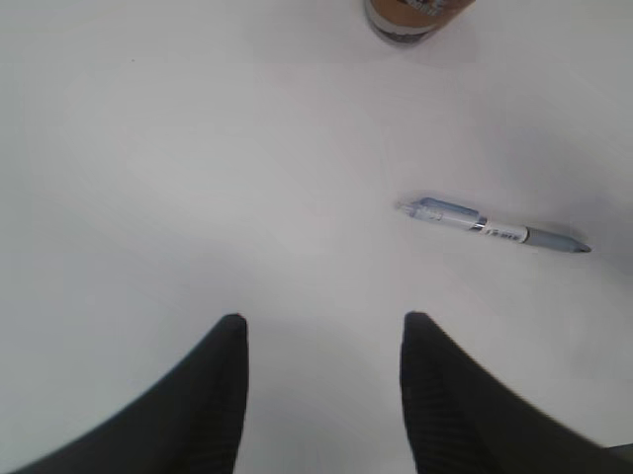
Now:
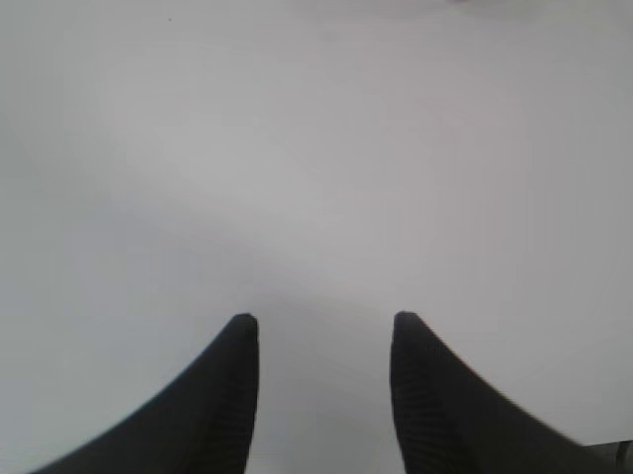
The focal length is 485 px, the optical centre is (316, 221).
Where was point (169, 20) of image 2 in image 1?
[133, 59]
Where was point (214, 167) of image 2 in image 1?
[175, 197]
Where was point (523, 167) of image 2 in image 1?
[465, 198]
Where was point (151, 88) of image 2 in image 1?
[115, 122]
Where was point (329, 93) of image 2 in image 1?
[286, 129]
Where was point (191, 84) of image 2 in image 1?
[154, 119]
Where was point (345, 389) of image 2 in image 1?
[300, 410]
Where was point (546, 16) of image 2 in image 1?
[484, 61]
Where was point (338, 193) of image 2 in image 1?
[294, 222]
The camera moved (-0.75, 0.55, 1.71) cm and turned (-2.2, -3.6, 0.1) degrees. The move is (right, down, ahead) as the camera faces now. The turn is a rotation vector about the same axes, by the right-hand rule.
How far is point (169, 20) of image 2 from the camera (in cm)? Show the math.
Match in image 1: (133, 59)
Lens distortion: small
With the camera's turn undone = (133, 59) rotated by (2.2, 3.6, -0.1) degrees = (165, 42)
Parallax in y = 42 - 20 = 22 px
Pixels from centre = 42 - 221 = -179 px
Depth = (focal length * move down - pixels from centre * move ahead) / parallax = (485 * 0.55 - (-179) * 1.71) / 22 = (266.75 - (-306.09)) / 22 = 572.84 / 22 = 26.0 cm
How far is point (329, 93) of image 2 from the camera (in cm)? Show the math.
Match in image 1: (286, 129)
Lens distortion: small
With the camera's turn undone = (286, 129) rotated by (2.2, 3.6, -0.1) degrees = (316, 110)
Parallax in y = 110 - 93 = 17 px
Pixels from centre = 110 - 221 = -111 px
Depth = (focal length * move down - pixels from centre * move ahead) / parallax = (485 * 0.55 - (-111) * 1.71) / 17 = (266.75 - (-189.81)) / 17 = 456.56 / 17 = 26.9 cm
